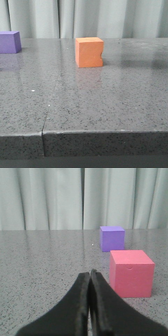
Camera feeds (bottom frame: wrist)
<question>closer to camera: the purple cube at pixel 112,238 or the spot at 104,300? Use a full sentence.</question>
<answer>Looking at the purple cube at pixel 112,238 and the spot at 104,300, the camera sits closer to the spot at 104,300.</answer>
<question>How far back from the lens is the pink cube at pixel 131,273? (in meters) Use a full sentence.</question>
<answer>The depth of the pink cube at pixel 131,273 is 0.263 m.</answer>
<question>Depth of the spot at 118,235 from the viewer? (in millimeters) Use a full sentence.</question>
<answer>The z-distance from the camera to the spot at 118,235 is 454 mm.</answer>
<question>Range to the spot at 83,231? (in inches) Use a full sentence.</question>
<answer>The estimated depth of the spot at 83,231 from the camera is 27.3 in.</answer>
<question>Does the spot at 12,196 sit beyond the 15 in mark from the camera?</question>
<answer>Yes</answer>
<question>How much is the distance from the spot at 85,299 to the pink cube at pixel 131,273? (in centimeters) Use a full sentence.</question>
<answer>The Euclidean distance from the spot at 85,299 to the pink cube at pixel 131,273 measures 19.2 cm.</answer>
